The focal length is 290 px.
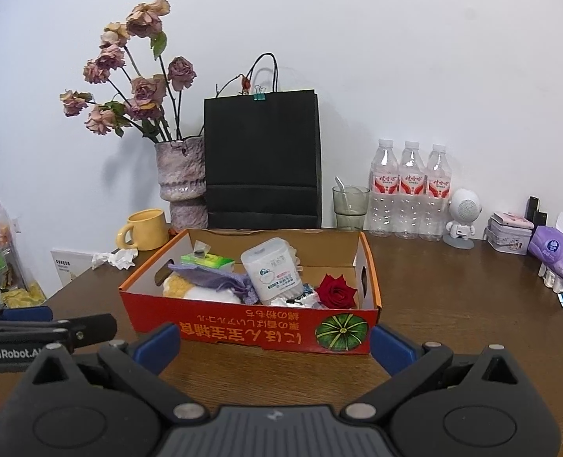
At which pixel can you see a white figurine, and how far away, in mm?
[462, 217], 576 mm

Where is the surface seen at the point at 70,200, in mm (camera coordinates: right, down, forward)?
(-832, -133, 940)

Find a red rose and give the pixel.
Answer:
(336, 291)

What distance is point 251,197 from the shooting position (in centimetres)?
63.7

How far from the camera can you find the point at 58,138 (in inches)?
33.65

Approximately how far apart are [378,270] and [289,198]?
0.778 ft

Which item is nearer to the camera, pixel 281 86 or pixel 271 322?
pixel 271 322

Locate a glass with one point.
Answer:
[350,207]

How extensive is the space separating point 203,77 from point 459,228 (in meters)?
0.735

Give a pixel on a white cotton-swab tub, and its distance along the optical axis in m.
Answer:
(274, 270), 0.388 m

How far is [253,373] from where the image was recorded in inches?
11.78

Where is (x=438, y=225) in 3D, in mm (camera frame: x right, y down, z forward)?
(368, -15, 618)

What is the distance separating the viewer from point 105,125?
537mm

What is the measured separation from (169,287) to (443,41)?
0.758 meters

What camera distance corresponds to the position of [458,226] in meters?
0.599

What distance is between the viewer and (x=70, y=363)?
0.198ft

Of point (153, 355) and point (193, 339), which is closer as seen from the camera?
point (153, 355)

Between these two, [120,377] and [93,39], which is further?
[93,39]

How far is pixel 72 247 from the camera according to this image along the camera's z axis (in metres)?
1.030

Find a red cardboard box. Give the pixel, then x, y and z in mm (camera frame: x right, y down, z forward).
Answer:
(252,329), at (-33, 115, 321)

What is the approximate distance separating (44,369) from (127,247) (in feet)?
2.006

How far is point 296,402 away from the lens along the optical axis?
258 millimetres
